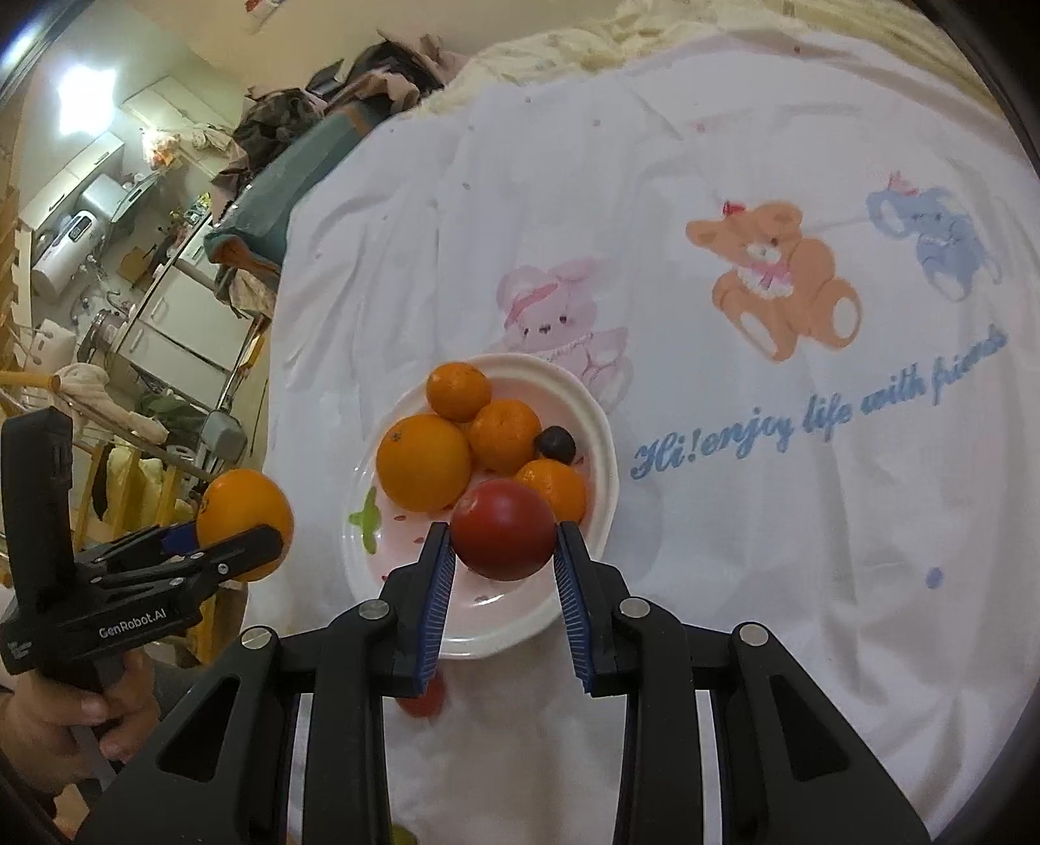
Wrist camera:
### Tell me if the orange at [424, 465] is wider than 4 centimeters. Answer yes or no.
Yes

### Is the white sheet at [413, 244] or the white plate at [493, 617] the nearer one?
The white plate

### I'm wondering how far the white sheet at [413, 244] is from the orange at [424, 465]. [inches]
11.6 inches

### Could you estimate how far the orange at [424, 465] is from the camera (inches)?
9.2 inches

